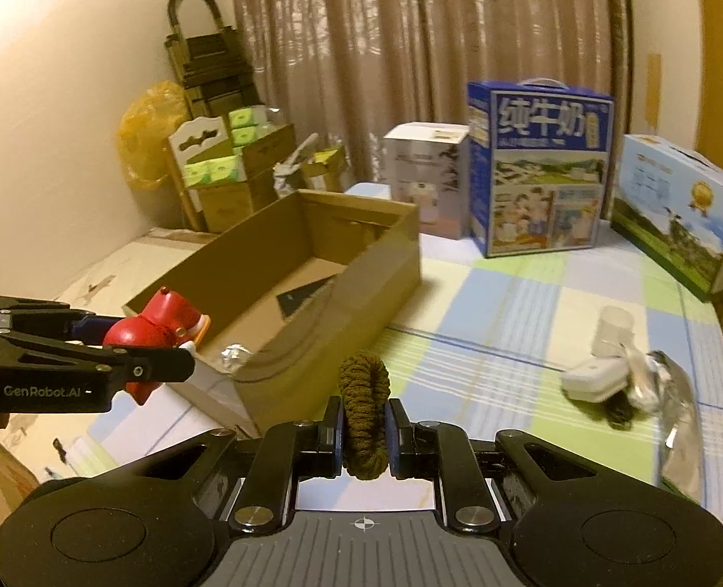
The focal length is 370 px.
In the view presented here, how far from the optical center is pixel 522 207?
1.786 ft

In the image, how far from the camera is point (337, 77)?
5.277ft

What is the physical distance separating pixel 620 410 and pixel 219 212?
4.577ft

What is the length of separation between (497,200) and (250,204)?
3.232ft

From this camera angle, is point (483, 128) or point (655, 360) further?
point (483, 128)

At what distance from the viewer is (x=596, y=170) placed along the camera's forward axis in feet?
1.65

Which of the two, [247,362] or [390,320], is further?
[390,320]

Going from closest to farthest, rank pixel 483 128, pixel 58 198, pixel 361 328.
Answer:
pixel 361 328
pixel 483 128
pixel 58 198

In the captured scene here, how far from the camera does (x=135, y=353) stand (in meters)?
0.15

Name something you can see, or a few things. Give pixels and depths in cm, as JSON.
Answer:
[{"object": "checked desk", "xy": [506, 321], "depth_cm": 47.6}]

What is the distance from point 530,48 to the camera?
115.4 cm

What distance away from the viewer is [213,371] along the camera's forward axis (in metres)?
0.29

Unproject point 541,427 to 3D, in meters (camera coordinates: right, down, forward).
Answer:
(0.188, 0.136, 0.341)

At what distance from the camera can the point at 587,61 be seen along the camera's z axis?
1.04 metres

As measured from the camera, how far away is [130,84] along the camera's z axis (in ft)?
4.30

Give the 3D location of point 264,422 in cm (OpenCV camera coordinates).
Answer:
(-8.8, 11.5, 31.7)

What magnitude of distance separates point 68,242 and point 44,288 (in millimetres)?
231

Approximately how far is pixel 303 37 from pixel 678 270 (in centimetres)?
182.2
